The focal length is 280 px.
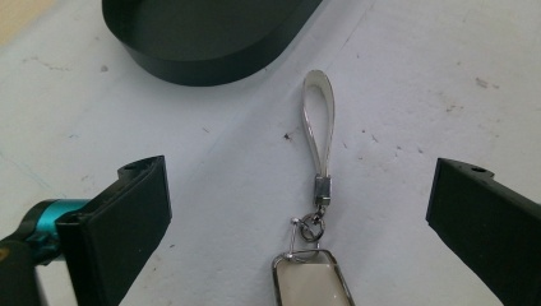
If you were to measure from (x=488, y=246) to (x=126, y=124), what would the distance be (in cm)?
21.0

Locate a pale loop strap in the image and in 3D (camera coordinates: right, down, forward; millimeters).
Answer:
(317,120), at (33, -23, 195)

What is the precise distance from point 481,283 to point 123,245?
18.5 cm

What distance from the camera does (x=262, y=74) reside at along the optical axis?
21.0 cm

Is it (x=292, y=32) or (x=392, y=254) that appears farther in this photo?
(x=292, y=32)

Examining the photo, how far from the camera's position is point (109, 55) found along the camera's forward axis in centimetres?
22.2

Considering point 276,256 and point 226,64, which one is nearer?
point 276,256

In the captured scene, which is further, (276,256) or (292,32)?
(292,32)

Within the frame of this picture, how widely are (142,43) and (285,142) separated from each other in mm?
143

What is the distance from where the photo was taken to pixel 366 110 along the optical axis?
196 millimetres

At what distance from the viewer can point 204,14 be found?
23.2 cm

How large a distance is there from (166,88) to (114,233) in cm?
16.7

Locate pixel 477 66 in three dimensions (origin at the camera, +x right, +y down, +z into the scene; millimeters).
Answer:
(155, -65, 205)

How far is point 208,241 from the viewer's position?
0.17 m

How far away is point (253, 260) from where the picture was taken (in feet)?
0.54

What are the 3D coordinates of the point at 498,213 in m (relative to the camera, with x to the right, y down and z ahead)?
(0.058, 0.016, 0.070)

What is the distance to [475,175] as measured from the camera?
0.08 m

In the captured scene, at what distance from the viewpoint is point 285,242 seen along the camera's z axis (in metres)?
0.17
